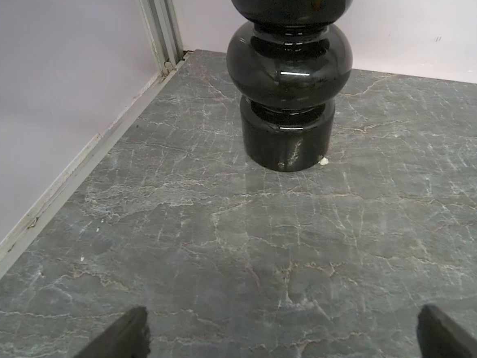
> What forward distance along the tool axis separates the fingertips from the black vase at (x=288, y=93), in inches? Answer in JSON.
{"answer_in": 5.8}
